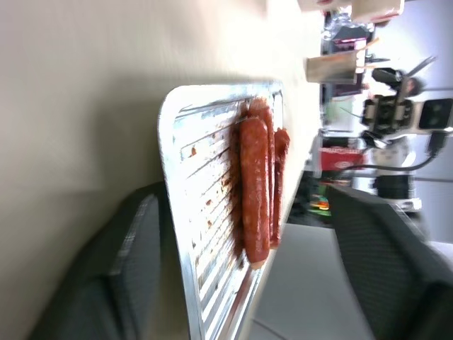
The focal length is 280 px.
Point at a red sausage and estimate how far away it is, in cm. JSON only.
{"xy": [253, 130], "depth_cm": 15.4}
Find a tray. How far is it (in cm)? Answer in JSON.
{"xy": [199, 115], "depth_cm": 12.0}
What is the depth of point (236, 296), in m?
0.186
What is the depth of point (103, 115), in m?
0.079
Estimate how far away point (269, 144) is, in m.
0.164
